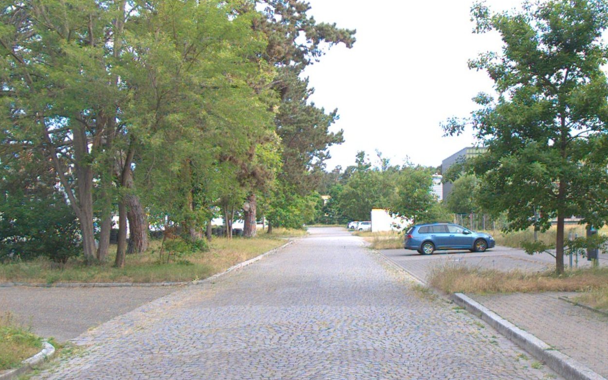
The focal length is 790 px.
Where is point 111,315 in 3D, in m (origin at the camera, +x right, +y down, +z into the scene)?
(-3.48, 2.17, 14.36)

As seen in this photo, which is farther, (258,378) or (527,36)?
(527,36)

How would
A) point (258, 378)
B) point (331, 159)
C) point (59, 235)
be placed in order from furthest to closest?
point (331, 159) > point (59, 235) > point (258, 378)

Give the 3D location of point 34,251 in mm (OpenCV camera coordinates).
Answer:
(-8329, 1823, 24732)

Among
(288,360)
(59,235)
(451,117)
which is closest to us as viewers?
(288,360)

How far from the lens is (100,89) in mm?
21111

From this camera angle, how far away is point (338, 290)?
17844 millimetres

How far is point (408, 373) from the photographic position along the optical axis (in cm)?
803

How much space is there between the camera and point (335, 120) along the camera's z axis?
5998 centimetres

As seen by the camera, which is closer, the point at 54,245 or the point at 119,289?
the point at 119,289

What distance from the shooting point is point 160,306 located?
1614cm

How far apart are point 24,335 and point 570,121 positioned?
12521mm

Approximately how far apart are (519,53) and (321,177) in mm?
50412

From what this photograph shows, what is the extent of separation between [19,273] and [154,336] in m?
12.0

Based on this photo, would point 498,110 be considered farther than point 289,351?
Yes

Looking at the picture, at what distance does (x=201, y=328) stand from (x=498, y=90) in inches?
340

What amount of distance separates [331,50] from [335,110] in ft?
83.9

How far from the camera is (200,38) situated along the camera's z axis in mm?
20428

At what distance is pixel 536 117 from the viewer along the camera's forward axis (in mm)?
16831

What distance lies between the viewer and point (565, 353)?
8623mm

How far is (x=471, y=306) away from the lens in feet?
47.0

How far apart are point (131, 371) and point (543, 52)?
12.8 metres

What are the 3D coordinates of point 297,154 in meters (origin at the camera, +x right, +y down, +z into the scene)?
(-0.45, -2.28, 53.05)
